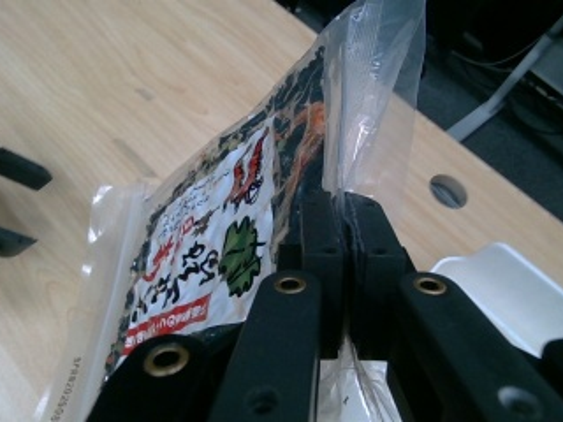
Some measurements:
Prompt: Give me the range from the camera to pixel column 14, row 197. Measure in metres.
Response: About 0.346 m from the camera.

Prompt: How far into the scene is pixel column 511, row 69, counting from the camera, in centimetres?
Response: Roughly 165.6 cm.

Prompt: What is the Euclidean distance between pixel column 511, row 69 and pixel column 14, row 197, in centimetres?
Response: I get 192.9 cm.

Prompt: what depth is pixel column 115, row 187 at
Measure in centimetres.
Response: Estimated at 36.8 cm.

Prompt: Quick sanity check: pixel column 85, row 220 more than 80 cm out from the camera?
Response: No.

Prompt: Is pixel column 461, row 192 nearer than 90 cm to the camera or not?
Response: Yes.

